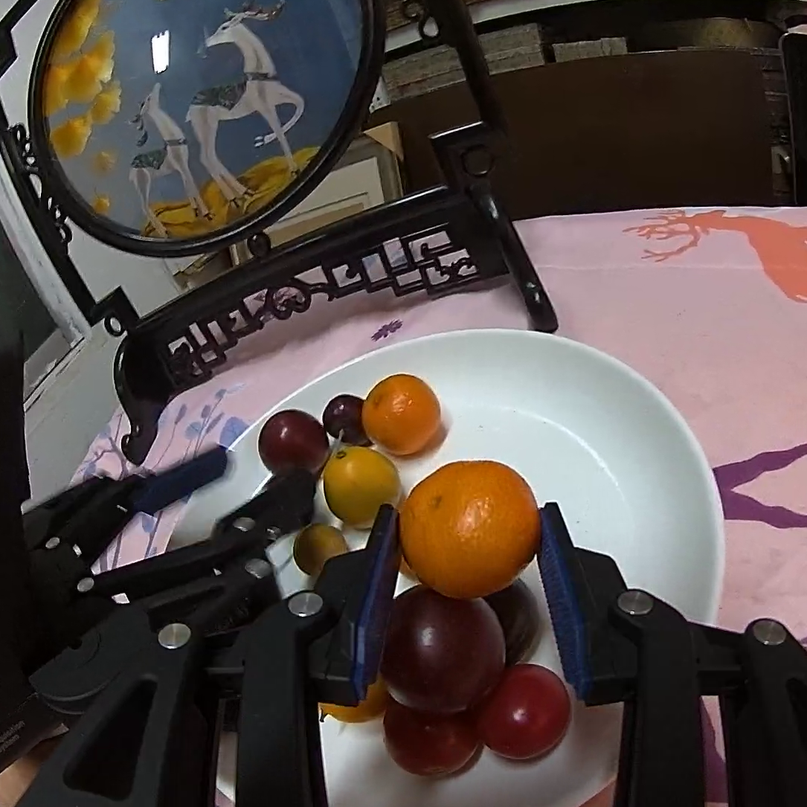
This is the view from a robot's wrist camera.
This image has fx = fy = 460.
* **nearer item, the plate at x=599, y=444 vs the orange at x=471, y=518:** The orange.
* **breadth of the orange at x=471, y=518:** 36mm.
